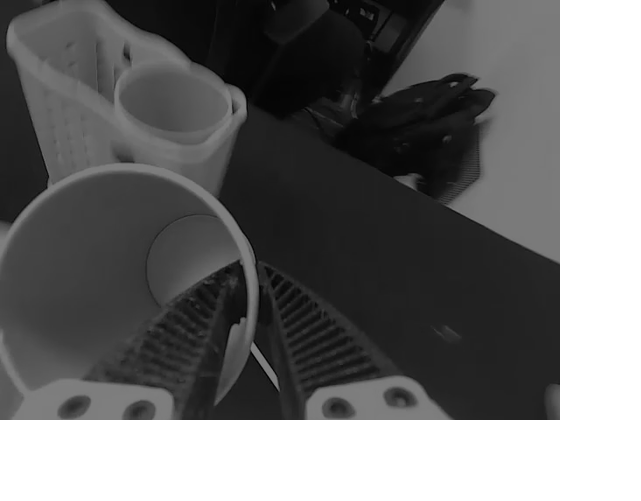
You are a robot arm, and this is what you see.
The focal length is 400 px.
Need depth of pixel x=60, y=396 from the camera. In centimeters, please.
About 7.3 cm.
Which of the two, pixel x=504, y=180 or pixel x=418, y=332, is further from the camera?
Pixel x=504, y=180.
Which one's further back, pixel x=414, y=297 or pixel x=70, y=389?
Pixel x=414, y=297.
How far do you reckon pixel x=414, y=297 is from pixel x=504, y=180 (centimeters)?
About 78.1 cm.
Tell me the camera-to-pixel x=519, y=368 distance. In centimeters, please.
About 40.2 cm.
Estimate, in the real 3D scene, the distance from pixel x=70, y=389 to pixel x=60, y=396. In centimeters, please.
About 0.2 cm.
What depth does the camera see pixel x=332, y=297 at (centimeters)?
About 37.9 cm.
